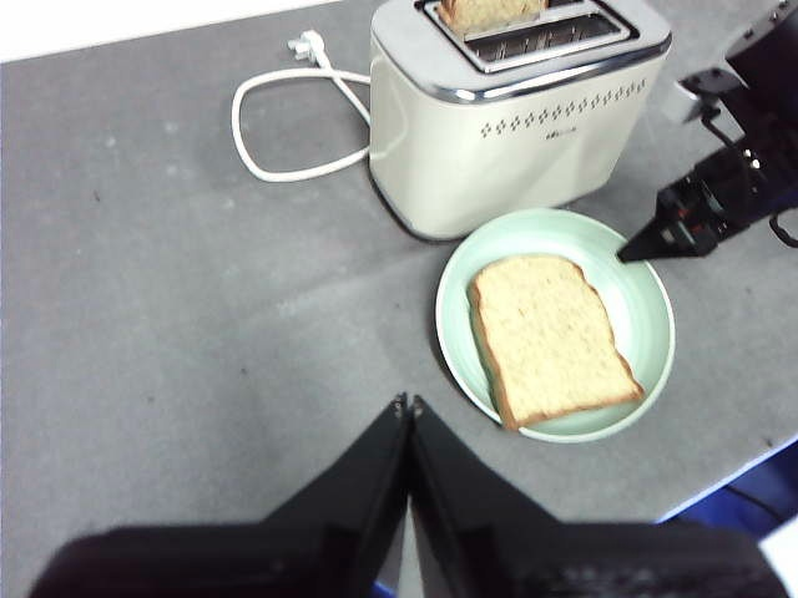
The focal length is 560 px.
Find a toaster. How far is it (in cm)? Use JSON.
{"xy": [499, 137], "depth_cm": 45.5}
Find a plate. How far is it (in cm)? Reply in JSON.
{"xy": [637, 310], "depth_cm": 51.1}
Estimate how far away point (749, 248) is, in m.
0.591
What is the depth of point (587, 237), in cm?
54.2
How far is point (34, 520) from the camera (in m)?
0.398
